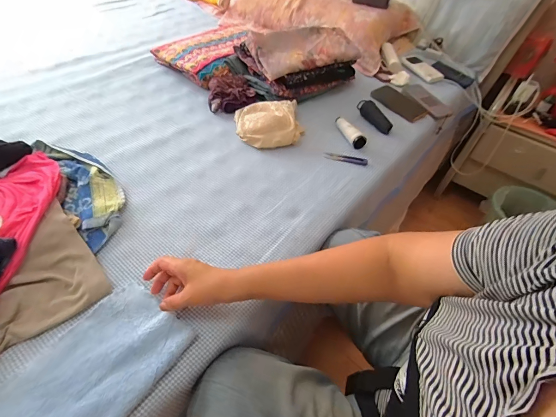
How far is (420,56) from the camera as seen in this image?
1.084m

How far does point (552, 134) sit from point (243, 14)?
3.890ft

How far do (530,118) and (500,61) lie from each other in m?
0.263

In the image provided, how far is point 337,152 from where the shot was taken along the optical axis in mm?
750

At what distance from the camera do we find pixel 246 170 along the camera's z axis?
66.6 cm

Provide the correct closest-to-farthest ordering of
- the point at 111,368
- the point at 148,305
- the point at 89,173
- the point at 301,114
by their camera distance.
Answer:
the point at 111,368
the point at 148,305
the point at 89,173
the point at 301,114

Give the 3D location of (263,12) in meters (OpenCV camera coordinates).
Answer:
(-0.053, -0.735, 1.121)

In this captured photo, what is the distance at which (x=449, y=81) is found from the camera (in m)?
0.999

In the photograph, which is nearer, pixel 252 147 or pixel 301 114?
pixel 252 147

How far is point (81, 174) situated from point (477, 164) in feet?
4.266

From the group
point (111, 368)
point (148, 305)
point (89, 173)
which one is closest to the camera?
point (111, 368)

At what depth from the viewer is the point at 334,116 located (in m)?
0.824

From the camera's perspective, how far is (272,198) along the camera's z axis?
63.0 cm

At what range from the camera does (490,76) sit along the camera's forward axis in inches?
45.87

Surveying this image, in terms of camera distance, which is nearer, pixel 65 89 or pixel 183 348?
pixel 183 348

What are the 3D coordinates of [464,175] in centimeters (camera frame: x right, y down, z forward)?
(75.9, -13.6, 121.7)

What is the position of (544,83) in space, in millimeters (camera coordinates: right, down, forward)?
(1046, -490, 1173)

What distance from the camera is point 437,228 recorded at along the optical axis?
124.0cm

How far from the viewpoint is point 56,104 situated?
0.737m

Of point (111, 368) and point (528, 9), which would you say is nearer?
point (111, 368)

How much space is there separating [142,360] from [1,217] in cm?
32.4

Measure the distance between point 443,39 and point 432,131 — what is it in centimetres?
44.8

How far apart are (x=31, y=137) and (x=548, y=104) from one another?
156.5 cm
